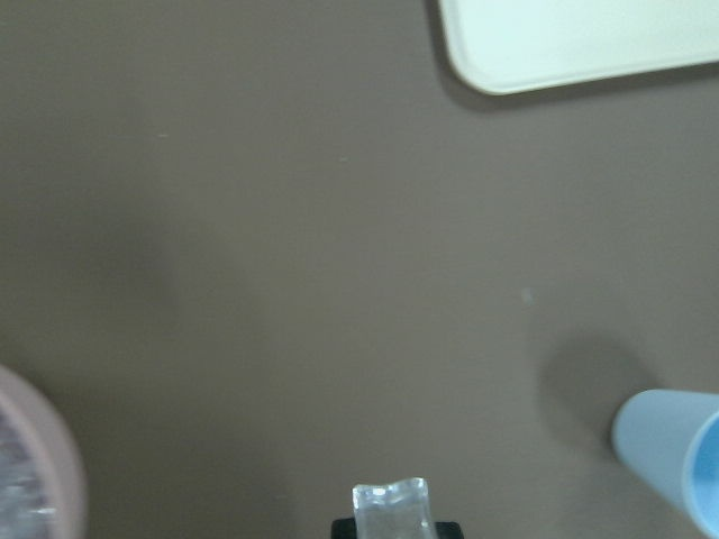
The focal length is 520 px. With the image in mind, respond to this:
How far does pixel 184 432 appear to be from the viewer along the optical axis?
0.32 metres

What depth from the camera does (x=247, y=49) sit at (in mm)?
331

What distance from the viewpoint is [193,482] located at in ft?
1.05

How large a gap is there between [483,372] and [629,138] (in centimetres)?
19.0

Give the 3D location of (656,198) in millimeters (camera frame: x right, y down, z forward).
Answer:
(205, -51, 360)

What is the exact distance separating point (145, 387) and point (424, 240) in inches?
7.73

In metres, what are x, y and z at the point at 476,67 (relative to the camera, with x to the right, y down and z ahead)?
(0.077, -0.136, 0.347)

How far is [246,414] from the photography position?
1.066 feet

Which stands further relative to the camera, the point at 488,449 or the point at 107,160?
the point at 488,449

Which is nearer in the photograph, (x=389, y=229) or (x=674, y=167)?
(x=389, y=229)

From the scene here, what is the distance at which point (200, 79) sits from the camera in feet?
1.07

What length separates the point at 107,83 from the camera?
0.32 m

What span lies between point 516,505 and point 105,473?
10.23 inches

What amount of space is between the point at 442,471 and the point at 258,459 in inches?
4.61

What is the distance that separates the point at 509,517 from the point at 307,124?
288 millimetres

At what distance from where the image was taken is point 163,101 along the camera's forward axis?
1.065 feet

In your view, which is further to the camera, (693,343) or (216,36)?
(693,343)

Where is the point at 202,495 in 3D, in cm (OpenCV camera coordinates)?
(-9.7, 13.7, 32.0)

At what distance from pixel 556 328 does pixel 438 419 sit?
0.327 feet

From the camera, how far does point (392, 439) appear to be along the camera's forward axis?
335mm

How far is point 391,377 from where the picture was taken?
0.34m
